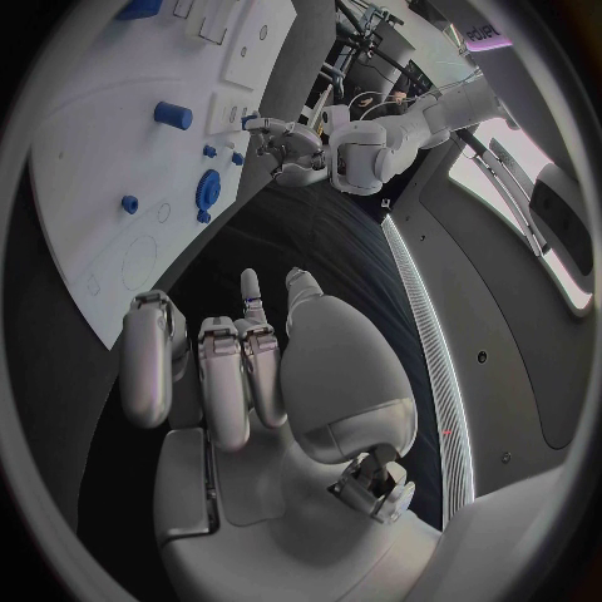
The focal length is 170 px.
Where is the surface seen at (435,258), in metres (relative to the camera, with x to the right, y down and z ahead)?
(1.627, -0.389, 1.555)

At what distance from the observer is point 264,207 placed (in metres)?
1.165

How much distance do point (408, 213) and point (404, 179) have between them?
736mm

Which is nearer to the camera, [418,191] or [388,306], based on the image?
[388,306]

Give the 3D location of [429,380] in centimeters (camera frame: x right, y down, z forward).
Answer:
(114.7, 55.2, 112.7)

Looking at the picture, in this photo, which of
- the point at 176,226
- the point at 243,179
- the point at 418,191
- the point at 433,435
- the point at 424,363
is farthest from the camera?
the point at 418,191

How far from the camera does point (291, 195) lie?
5.029 feet

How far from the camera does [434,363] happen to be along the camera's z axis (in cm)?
113.9

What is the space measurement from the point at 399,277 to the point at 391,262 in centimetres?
21.8

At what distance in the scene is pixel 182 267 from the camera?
10.85 inches

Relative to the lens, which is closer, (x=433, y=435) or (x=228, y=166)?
(x=228, y=166)

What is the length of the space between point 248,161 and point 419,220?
260.5 centimetres

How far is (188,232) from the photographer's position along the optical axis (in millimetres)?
247

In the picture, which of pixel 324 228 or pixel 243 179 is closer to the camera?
pixel 243 179

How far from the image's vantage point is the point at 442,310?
1.308m

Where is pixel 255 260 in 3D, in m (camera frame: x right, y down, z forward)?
(-0.217, -0.171, 0.871)

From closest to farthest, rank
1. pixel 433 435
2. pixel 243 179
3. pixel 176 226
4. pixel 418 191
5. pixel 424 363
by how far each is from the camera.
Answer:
1. pixel 176 226
2. pixel 243 179
3. pixel 433 435
4. pixel 424 363
5. pixel 418 191

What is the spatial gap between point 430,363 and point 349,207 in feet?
6.650

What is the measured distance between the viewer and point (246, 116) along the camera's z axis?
227 mm

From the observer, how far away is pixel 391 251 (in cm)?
238.8

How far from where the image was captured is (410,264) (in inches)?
74.34

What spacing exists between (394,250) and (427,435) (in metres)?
2.140

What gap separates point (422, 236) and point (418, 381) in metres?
1.633
